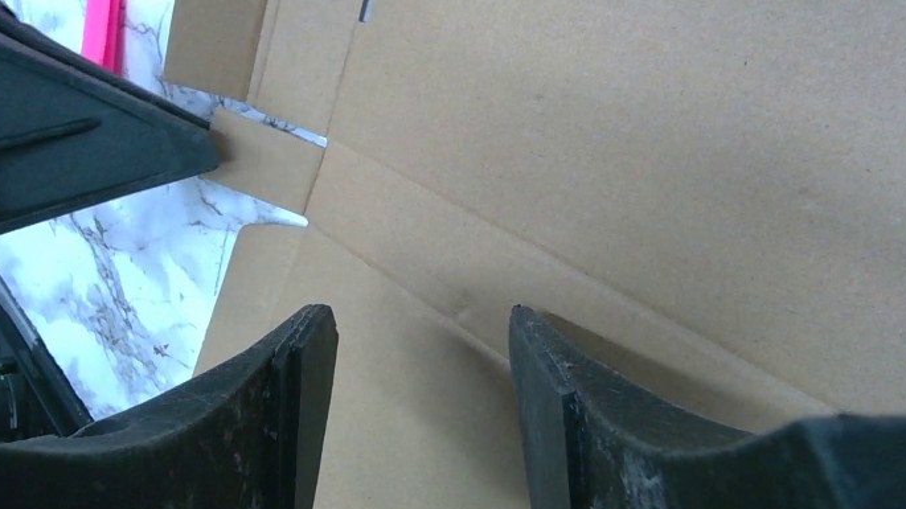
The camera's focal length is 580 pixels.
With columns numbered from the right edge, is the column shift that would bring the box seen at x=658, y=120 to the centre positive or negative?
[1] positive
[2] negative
1
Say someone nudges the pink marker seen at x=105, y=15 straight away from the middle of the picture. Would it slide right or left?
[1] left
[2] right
1
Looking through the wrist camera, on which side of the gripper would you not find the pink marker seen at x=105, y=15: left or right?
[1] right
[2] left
1
